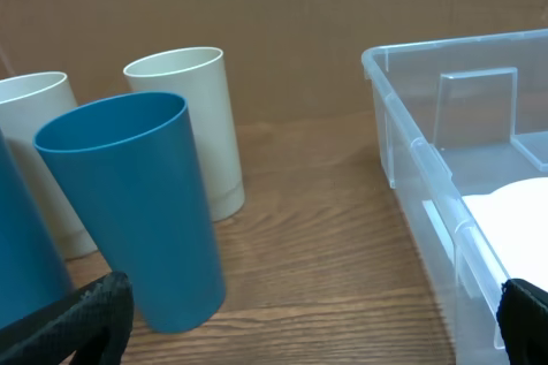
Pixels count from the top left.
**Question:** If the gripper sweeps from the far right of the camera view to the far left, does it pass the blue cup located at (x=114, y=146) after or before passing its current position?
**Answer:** after

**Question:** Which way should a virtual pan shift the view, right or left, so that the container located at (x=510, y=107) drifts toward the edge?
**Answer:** left

